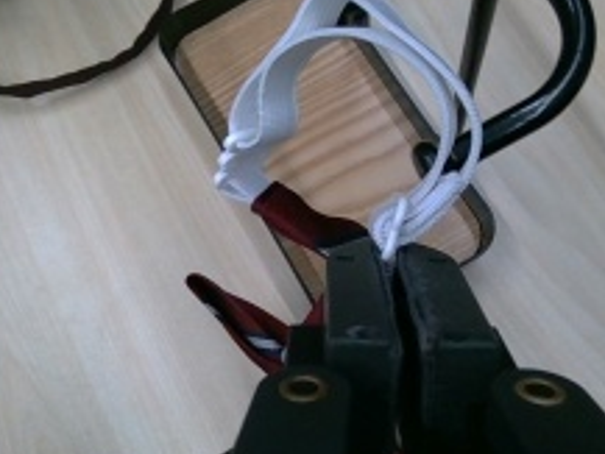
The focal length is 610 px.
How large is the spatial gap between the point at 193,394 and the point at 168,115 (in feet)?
0.52

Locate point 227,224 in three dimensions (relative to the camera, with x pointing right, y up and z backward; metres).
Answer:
(-0.041, 0.001, -0.335)

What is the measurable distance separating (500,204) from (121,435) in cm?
23.4

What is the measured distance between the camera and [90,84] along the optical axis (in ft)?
1.19

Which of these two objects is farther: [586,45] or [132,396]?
[132,396]

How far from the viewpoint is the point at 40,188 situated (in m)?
0.35

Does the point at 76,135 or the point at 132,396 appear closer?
the point at 132,396

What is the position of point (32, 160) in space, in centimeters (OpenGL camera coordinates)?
(-15.6, 3.8, -35.5)

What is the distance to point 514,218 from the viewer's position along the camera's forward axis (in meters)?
0.32

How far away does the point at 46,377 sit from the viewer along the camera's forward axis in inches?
12.71

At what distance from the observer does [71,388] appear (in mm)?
320

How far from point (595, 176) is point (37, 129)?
317mm

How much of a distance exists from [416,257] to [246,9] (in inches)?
11.11

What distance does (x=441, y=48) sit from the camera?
0.35m

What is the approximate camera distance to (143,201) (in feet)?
1.12

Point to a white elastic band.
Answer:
[349, 107]

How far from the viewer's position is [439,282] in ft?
0.31
